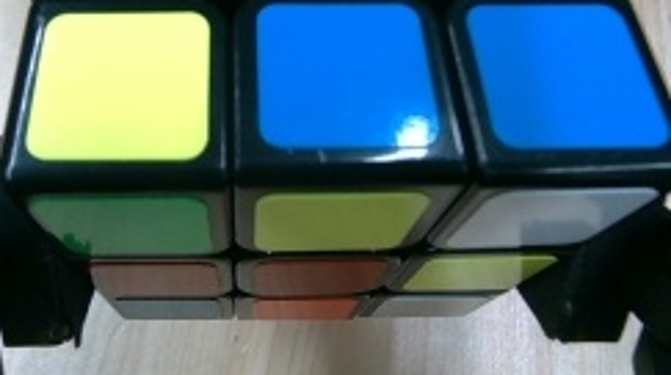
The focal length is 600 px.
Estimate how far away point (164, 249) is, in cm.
7.5
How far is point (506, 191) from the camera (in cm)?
6.2
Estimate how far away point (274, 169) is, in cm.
6.0
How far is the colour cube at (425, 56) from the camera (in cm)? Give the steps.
Physical size: about 6.9 cm
Opposite edges: (23, 56), (650, 56)
Size in the image = 650 - 23 = 627 px
Distance from the camera = focal length * physical size / size in the image = 600 * 6.9 / 627 = 6.6 cm
